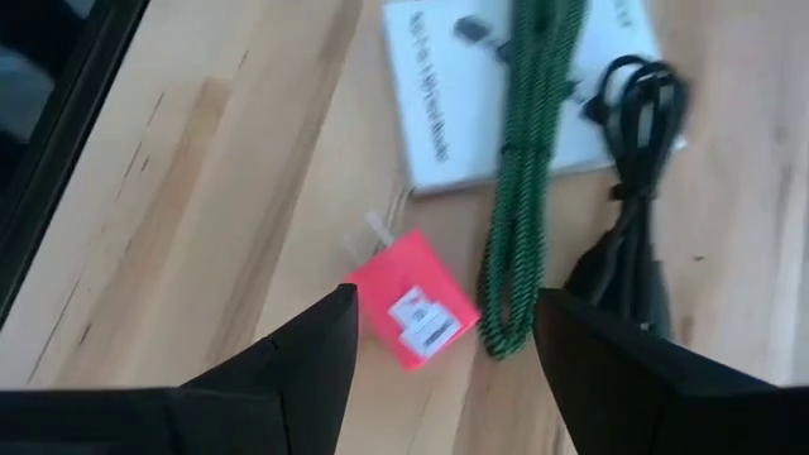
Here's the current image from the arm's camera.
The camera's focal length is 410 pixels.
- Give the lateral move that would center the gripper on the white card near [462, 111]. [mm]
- Right: 9 mm
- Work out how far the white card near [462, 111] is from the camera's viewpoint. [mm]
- 166 mm
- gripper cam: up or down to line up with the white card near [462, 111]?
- Up
